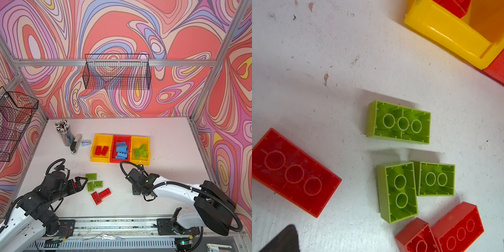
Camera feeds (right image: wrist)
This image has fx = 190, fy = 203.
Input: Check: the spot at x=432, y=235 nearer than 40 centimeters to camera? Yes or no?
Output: Yes.
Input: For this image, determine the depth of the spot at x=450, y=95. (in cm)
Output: Roughly 24.6 centimeters from the viewpoint.
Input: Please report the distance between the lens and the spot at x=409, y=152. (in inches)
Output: Looks like 8.4 inches.
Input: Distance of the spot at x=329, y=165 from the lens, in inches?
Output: The depth is 7.0 inches.
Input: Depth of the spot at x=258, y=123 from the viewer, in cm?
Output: The camera is 15.9 centimeters from the spot at x=258, y=123.
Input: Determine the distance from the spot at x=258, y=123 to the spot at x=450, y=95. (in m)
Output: They're about 0.211 meters apart.
